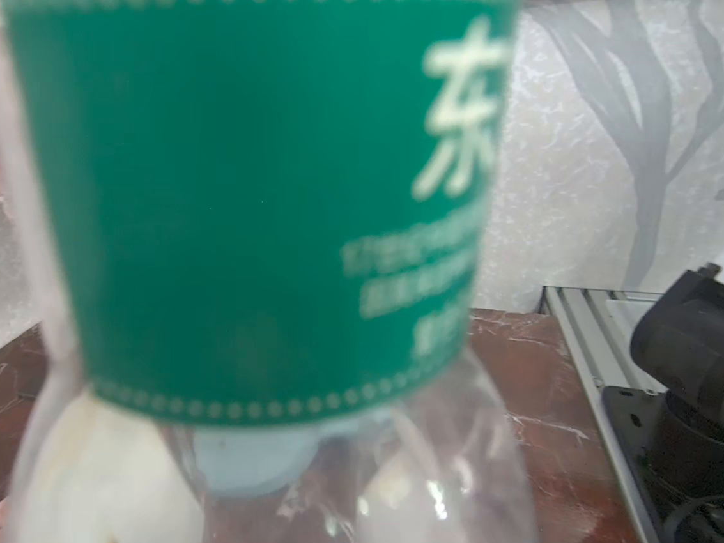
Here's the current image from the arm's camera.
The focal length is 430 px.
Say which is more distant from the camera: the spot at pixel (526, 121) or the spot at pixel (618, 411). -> The spot at pixel (526, 121).
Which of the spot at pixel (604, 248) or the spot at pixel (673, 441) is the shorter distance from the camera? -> The spot at pixel (673, 441).
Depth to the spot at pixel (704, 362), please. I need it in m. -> 0.305 metres.
